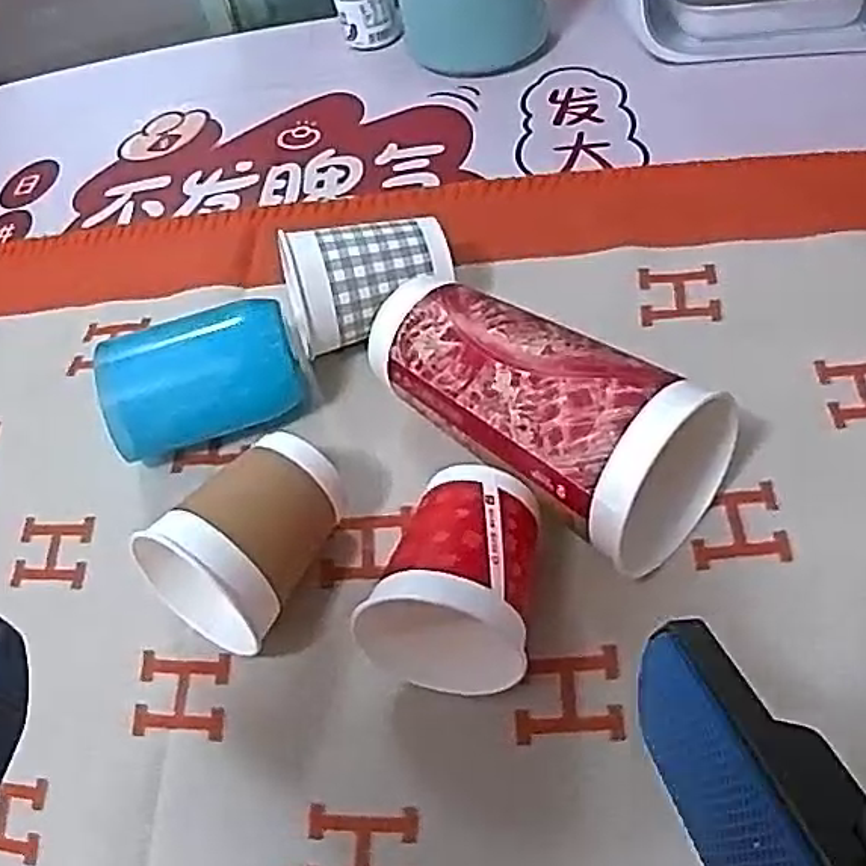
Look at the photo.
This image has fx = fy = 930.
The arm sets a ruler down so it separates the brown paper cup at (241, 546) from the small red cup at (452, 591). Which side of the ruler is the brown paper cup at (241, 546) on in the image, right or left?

left

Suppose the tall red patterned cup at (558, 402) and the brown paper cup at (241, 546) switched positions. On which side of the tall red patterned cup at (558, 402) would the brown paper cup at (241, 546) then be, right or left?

right

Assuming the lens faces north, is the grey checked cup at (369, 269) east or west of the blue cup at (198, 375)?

east

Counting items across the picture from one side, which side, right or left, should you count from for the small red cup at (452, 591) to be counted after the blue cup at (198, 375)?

left

